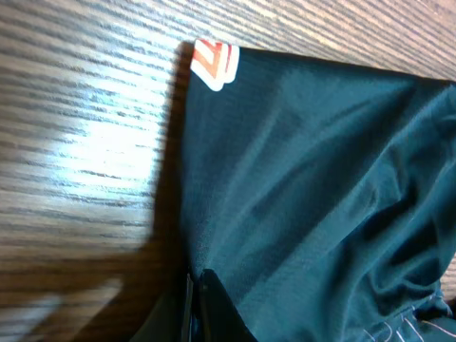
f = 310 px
The orange tag is roughly 1.5 cm across.
